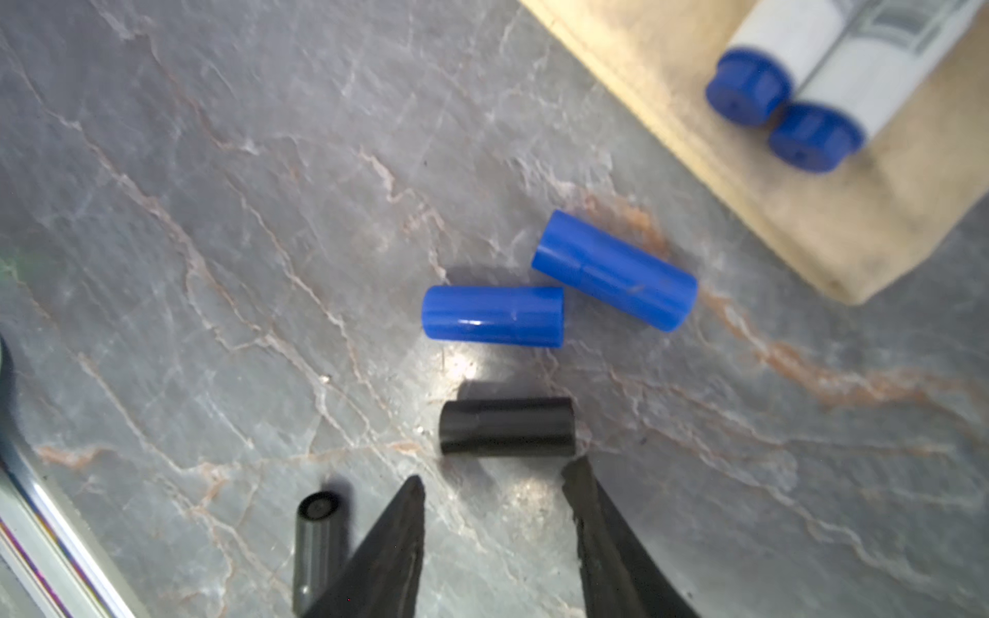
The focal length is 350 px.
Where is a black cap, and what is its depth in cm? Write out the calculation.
Pixel: (507, 426)
Edge pixels: (439, 426), (574, 426)
Apparent span = 574 − 439 = 135 px
Physical span ≈ 3.6 cm
Depth = focal length × physical span ÷ apparent span = 350 × 3.6 ÷ 135 = 9.3 cm
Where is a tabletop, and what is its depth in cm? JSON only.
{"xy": [213, 213], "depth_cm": 10.8}
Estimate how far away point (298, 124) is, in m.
0.10
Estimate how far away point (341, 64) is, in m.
0.09
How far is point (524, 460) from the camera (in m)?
0.10
